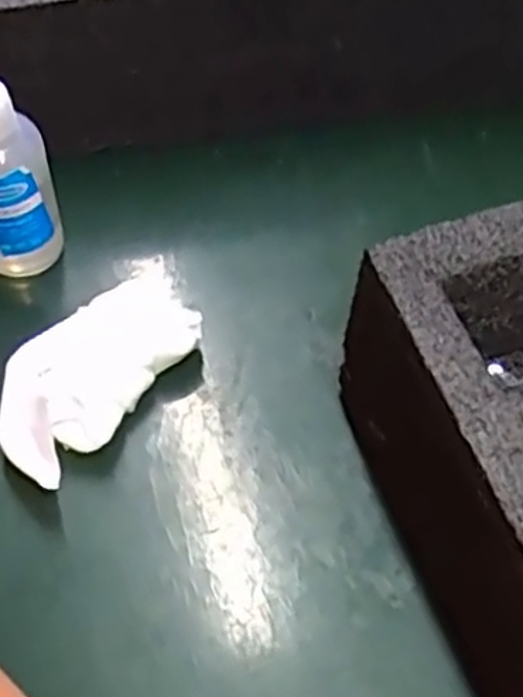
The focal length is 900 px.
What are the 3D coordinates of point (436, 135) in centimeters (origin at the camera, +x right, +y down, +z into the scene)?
(8.1, -9.9, 42.4)

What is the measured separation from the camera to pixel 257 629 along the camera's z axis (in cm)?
29.9

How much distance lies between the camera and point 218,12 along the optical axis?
0.367 m

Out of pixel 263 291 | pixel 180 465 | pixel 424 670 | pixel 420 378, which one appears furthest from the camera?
pixel 263 291

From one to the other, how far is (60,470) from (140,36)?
18.2 cm

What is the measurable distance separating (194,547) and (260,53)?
8.30 inches

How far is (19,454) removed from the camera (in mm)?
316

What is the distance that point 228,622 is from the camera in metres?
0.300

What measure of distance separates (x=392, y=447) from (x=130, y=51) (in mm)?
197

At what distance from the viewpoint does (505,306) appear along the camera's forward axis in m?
0.301

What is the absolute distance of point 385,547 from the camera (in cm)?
31.7

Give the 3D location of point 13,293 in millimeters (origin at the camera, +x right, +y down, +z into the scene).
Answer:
(-104, -23, 374)

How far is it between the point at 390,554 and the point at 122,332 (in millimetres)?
128

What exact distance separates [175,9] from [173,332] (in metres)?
0.133

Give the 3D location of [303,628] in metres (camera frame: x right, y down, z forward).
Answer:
(0.014, 0.093, 0.300)

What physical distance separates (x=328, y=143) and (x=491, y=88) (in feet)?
0.258

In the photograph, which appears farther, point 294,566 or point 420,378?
point 294,566

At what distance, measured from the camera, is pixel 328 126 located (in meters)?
0.419

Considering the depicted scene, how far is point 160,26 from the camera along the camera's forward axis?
36.7 cm

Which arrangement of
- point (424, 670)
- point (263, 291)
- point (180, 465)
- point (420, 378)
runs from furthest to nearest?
point (263, 291) > point (180, 465) > point (424, 670) > point (420, 378)

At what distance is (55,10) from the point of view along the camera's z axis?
35.0cm

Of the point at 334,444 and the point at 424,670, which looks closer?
the point at 424,670

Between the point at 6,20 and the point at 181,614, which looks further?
the point at 6,20
